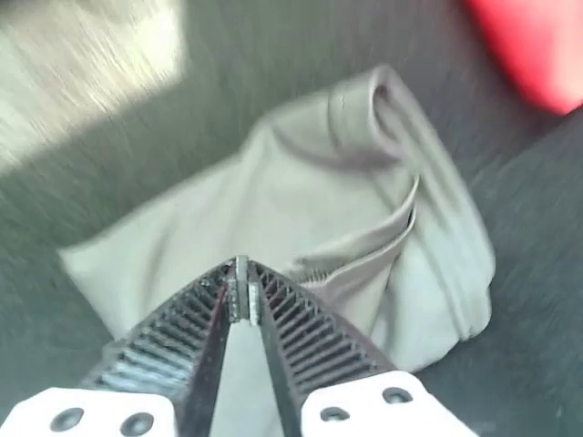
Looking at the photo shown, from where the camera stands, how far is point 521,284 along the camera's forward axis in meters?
0.192

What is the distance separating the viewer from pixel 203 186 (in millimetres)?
187

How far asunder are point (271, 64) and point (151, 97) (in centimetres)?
5.4

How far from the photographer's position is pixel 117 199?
18.8cm

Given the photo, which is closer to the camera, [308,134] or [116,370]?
[116,370]

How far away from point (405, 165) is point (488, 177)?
3.8 cm

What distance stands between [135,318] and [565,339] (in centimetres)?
20.0

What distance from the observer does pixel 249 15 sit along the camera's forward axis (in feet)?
0.590

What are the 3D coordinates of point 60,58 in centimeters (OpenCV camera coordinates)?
(-9.5, -6.6, 18.0)

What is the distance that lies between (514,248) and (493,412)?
80mm

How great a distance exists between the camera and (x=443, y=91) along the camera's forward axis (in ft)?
0.601

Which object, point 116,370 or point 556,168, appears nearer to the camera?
point 116,370

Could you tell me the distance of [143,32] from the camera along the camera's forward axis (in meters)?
0.180

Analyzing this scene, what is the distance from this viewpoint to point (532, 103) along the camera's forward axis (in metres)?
0.183

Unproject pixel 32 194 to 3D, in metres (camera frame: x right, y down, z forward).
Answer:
(-0.112, -0.008, 0.188)

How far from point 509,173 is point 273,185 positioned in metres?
0.106

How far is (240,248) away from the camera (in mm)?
188

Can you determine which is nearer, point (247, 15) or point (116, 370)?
point (116, 370)

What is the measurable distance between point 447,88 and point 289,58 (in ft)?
0.232

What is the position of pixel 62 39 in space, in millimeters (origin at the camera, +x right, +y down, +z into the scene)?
(-94, -74, 179)

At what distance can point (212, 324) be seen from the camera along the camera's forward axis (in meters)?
0.101
